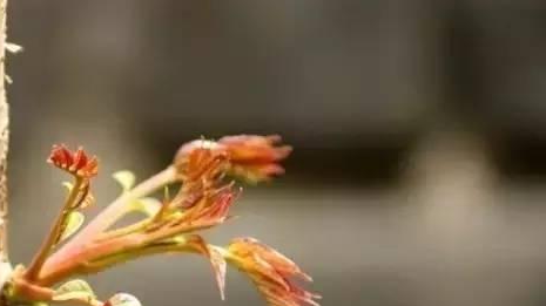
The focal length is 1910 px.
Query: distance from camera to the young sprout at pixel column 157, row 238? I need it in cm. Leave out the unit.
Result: 41.4
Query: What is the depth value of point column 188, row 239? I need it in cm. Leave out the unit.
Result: 41.5
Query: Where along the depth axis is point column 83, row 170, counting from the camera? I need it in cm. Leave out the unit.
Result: 40.4
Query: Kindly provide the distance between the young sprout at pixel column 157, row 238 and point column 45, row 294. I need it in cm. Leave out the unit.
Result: 2.8
